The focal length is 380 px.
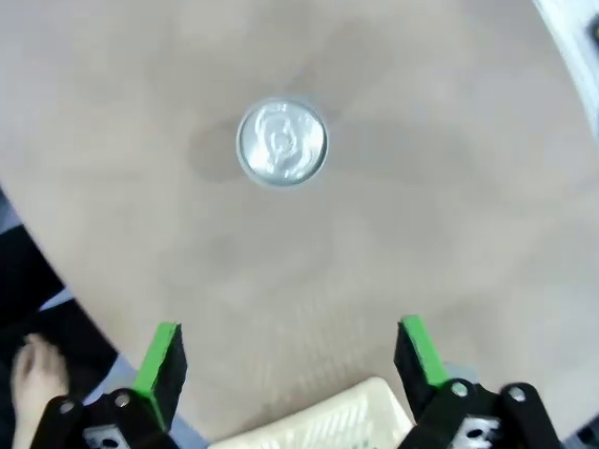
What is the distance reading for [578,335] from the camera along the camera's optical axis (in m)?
0.409

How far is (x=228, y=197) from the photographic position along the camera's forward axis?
34.7cm

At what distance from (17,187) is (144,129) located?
0.172 metres

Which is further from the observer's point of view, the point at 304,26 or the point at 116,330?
the point at 116,330

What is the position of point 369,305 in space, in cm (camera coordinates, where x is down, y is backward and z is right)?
(8.3, -38.1, 7.2)

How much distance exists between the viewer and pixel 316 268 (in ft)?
1.207

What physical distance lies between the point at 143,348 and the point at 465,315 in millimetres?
362

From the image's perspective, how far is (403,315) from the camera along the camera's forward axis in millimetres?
386

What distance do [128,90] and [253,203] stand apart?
0.526ft

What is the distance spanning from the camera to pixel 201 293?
373 millimetres

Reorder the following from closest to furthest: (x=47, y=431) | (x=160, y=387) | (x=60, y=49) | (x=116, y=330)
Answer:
(x=47, y=431)
(x=160, y=387)
(x=60, y=49)
(x=116, y=330)

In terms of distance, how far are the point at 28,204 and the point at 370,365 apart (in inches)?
16.48

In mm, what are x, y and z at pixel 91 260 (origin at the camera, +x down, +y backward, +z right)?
(38, -360, -218)

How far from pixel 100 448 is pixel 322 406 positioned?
1.194ft

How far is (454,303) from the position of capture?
38.5 cm

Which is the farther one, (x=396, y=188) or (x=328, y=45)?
(x=396, y=188)

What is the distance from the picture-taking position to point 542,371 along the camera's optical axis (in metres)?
0.422

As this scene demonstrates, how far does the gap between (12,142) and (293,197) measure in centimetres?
31.3

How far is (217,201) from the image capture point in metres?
0.348

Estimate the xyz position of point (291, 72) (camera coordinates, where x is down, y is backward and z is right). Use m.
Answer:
(-0.134, -0.317, -0.006)

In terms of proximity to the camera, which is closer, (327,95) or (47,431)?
(47,431)

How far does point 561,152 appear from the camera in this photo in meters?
0.341

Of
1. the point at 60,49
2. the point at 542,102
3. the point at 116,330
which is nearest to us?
the point at 60,49
